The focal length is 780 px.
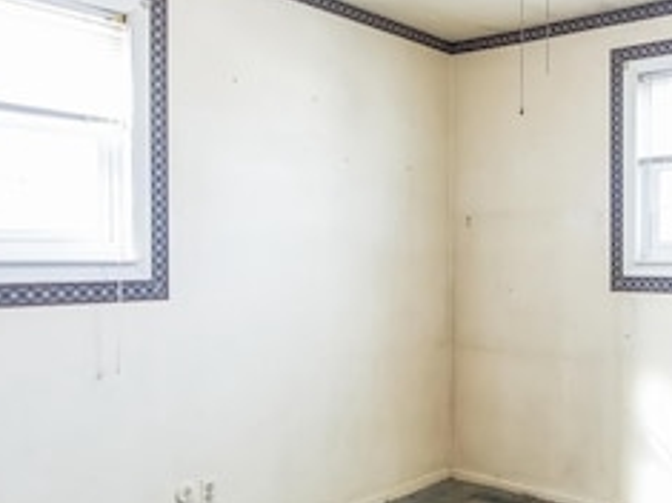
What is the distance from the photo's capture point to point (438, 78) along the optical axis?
462cm

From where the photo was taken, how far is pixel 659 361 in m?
3.66

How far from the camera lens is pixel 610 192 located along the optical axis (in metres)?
3.87

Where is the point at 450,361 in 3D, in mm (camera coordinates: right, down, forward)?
(724, 666, 4682)

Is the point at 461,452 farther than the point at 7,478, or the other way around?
the point at 461,452

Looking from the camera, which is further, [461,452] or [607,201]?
[461,452]

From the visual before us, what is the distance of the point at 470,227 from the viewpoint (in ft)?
15.0

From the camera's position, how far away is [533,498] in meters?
4.17

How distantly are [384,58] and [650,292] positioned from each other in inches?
74.5

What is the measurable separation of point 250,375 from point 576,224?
5.98 ft

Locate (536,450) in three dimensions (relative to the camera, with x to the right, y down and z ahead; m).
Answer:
(1.14, 1.11, 4.23)

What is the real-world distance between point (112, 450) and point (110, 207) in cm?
94

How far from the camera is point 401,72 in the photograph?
4.39m

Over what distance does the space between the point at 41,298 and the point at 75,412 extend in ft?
1.46

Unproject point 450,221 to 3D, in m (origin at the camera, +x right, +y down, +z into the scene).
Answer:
(0.72, -0.18, 4.67)

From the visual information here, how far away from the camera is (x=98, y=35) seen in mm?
3304

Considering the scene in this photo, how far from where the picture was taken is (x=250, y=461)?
3688 millimetres

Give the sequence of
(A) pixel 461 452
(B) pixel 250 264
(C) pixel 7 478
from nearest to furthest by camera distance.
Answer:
(C) pixel 7 478 < (B) pixel 250 264 < (A) pixel 461 452

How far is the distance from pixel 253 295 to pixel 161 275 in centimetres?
47

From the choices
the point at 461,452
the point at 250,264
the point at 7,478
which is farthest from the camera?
the point at 461,452

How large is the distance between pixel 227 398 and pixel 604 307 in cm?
190

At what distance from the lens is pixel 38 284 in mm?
3090

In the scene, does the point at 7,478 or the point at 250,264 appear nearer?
the point at 7,478
